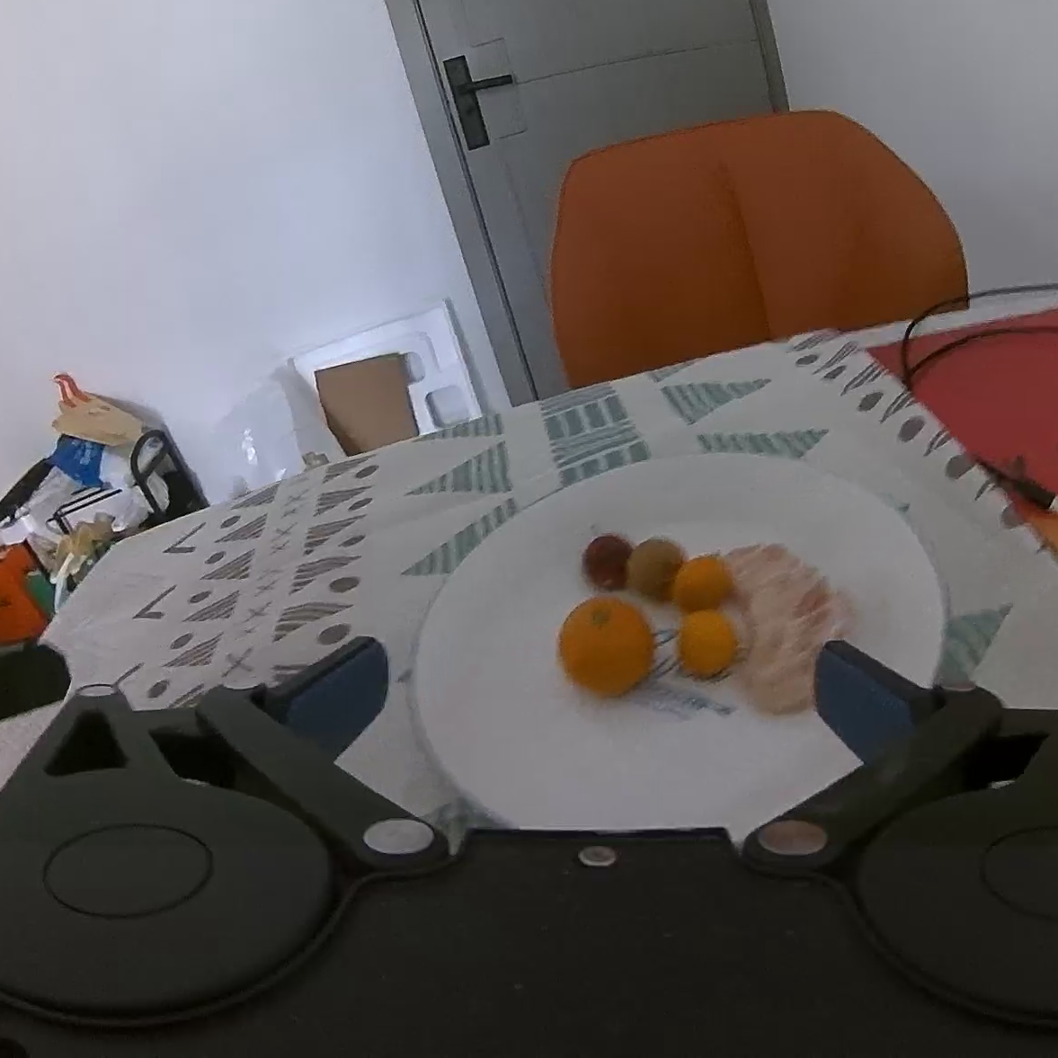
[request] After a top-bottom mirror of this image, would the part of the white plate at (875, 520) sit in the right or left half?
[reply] right
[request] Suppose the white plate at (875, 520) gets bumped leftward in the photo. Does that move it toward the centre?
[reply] yes
